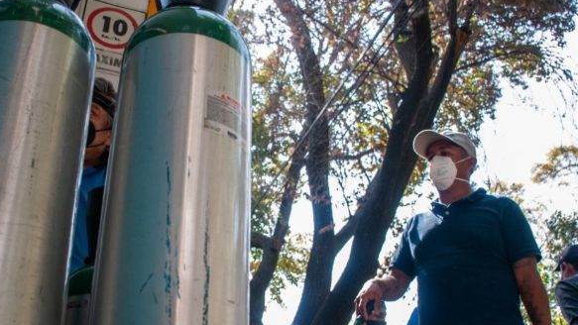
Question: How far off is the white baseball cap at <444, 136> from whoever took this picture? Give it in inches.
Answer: 160.7 inches.

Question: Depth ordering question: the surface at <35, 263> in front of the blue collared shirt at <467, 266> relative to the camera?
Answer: Yes.

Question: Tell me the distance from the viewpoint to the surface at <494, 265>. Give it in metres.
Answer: 3.609 metres.

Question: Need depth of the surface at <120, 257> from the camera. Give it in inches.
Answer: 78.0 inches.

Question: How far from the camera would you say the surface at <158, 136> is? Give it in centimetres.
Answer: 205.2 centimetres.

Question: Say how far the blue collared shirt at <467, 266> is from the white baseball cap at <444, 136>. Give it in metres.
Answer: 0.638 metres.

